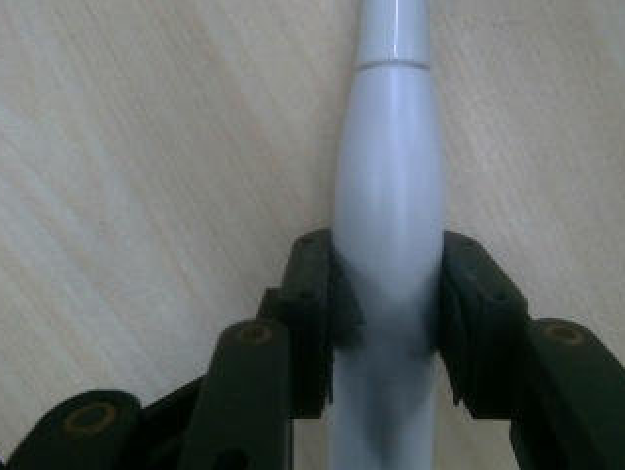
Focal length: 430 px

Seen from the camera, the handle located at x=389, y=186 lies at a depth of 0.078 m.
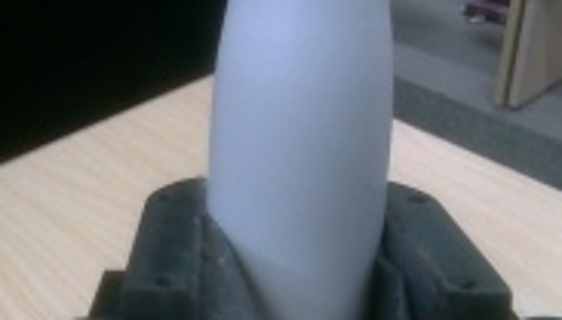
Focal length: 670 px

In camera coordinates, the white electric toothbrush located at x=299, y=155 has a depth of 0.082 m.
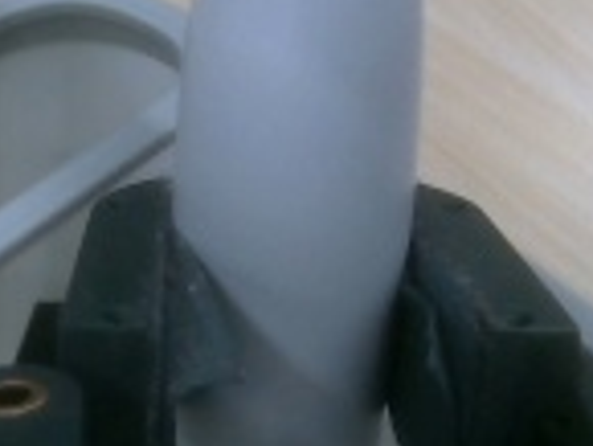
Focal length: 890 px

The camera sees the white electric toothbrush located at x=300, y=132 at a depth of 0.082 m.
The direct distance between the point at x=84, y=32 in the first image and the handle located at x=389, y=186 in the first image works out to 0.083 m.
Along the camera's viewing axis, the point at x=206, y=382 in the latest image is 0.087 m out.
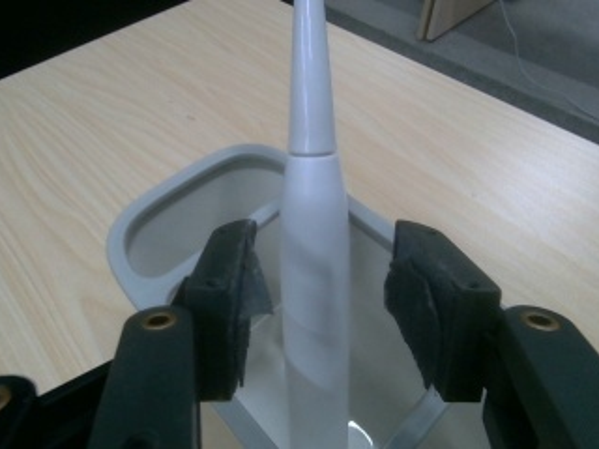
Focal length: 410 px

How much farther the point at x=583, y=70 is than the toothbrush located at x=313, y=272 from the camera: 1.427 m.
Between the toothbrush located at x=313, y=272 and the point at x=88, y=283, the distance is 0.198 m.
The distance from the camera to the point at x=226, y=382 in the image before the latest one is 0.089 m.
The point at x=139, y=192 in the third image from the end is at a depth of 0.481 m.
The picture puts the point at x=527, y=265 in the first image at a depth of 0.111 m.
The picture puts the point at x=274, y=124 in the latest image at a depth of 0.335 m.
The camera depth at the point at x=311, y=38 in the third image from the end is 0.079 m.
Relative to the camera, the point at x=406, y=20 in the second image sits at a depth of 2.381 m.
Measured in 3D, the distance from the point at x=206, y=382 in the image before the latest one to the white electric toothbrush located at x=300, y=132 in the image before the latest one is 0.026 m.
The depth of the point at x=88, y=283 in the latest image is 0.248 m.
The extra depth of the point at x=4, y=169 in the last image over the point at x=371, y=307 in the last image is 0.152 m.
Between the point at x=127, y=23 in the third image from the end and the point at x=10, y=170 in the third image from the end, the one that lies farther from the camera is the point at x=127, y=23 in the third image from the end.
